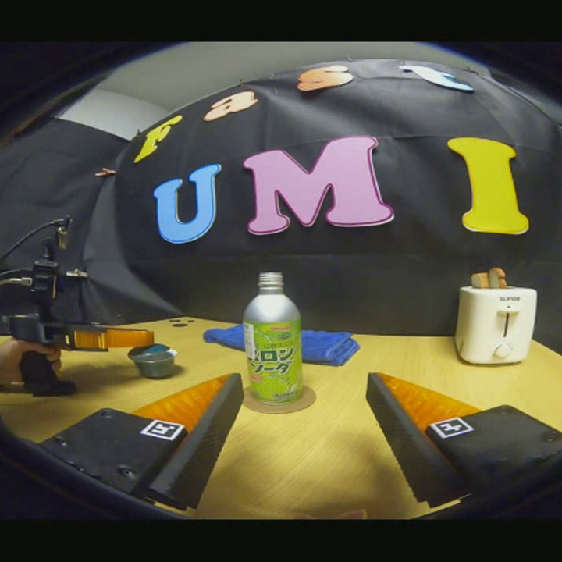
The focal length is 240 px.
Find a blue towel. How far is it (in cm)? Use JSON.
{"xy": [330, 348], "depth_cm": 38.1}
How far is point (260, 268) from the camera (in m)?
0.585
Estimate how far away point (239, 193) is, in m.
0.539
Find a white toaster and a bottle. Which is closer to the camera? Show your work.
White toaster: pixel (497, 311), depth ≈ 25.9 cm
Bottle: pixel (272, 317), depth ≈ 22.9 cm
Depths: 22.9 < 25.9
Answer: bottle
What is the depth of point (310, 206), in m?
0.488
